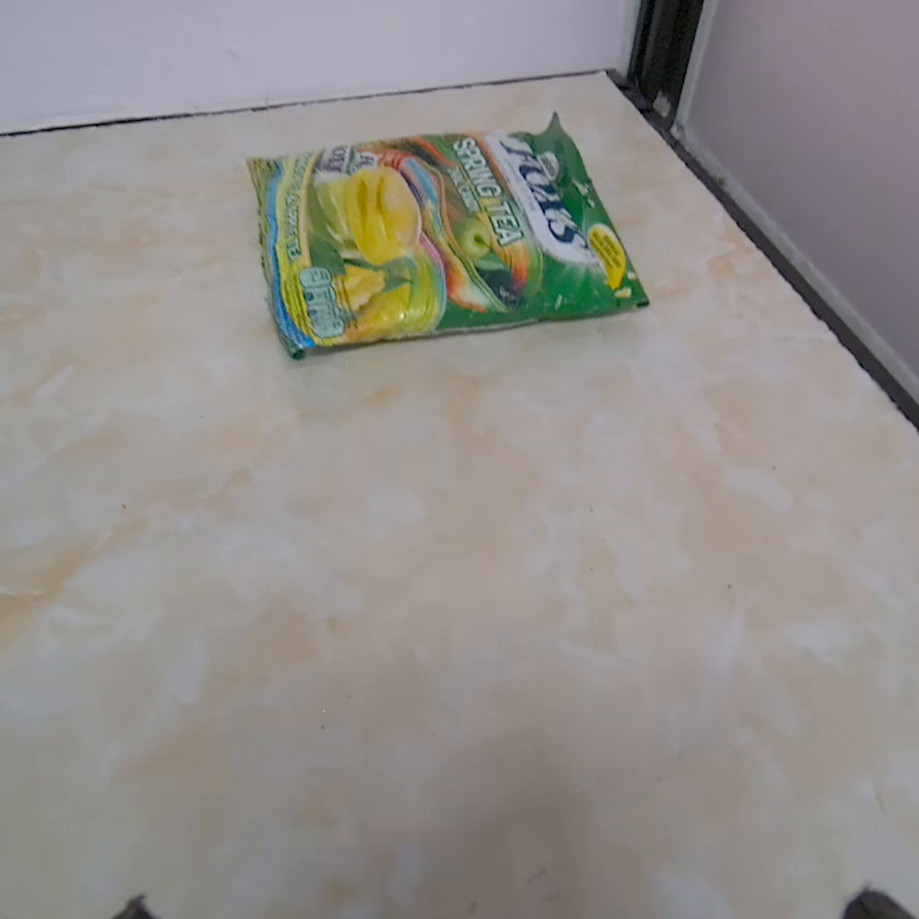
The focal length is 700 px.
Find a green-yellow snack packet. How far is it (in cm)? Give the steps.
Location: (445, 236)
Opposite edges: (261, 259), (605, 211)
Span in the image = √((605 - 261)² + (259 - 211)²) = 347 px
Actual span ≈ 14.8 cm
Depth = focal length × actual span / span in the image = 700 × 14.8 / 347 = 29.9 cm
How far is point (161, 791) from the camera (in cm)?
18.4
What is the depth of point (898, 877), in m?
0.183
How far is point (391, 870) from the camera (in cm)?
17.6
